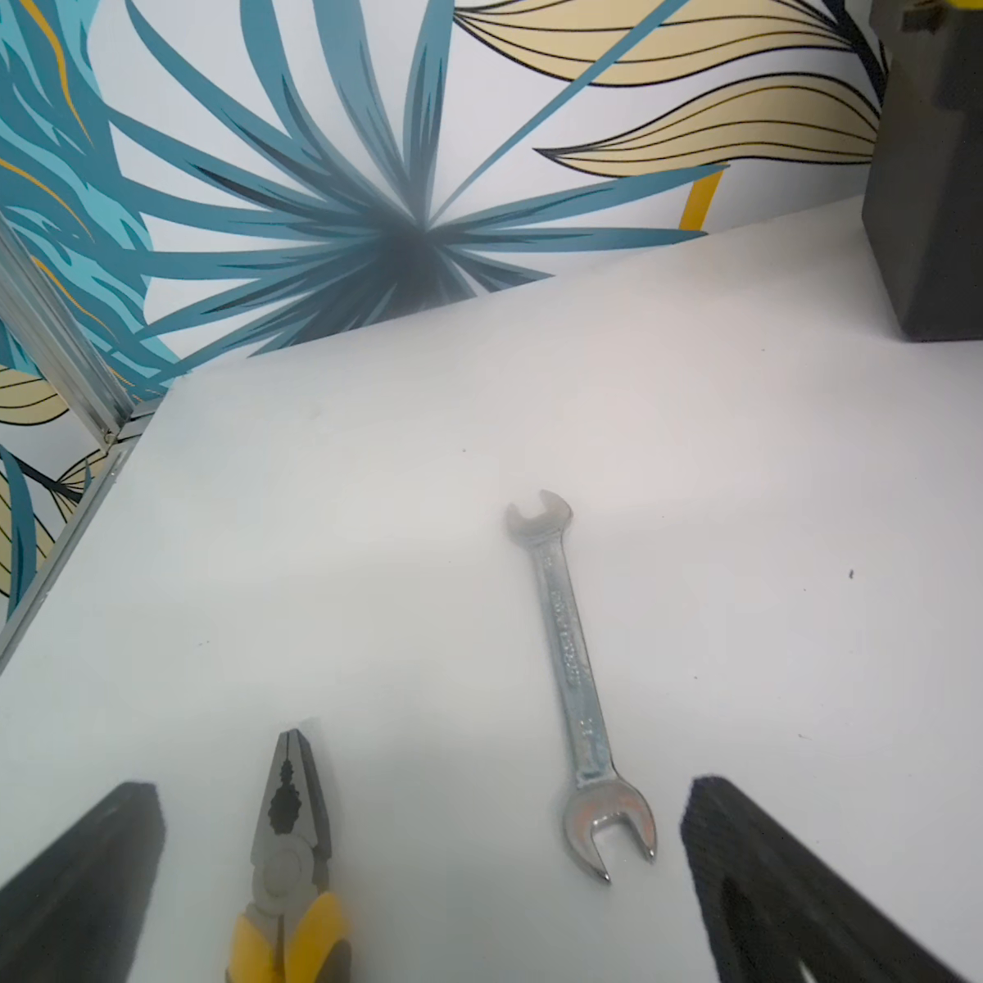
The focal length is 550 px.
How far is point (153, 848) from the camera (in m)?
0.10
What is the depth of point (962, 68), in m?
0.20
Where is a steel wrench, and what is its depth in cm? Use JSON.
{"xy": [568, 673], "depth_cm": 20.3}
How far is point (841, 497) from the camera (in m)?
0.23
